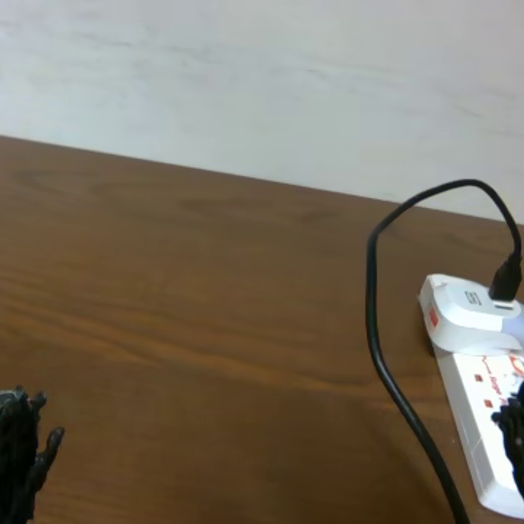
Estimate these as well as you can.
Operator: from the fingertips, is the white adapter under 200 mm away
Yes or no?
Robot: no
